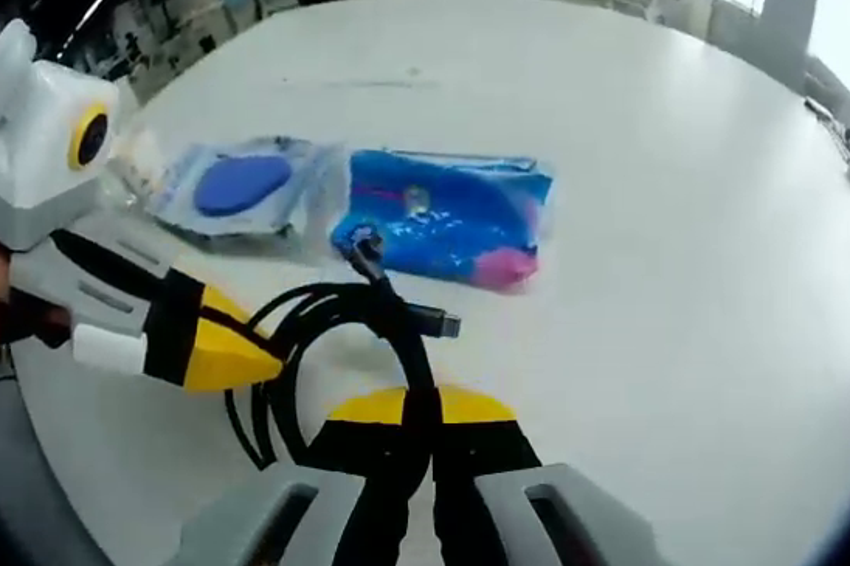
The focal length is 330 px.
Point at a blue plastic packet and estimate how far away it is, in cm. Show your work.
Position in the image: (455, 217)
Edge pixels: (350, 194), (538, 228)
Size in the image = √((538 − 350)² + (228 − 194)²) = 191 px
True size ≈ 12.2 cm
Distance from the camera = focal length × true size ÷ size in the image = 330 × 12.2 ÷ 191 = 21.1 cm
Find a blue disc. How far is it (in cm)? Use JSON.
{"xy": [234, 183], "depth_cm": 25.4}
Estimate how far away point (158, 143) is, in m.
0.39
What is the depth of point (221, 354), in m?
0.11
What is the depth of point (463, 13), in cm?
54.1
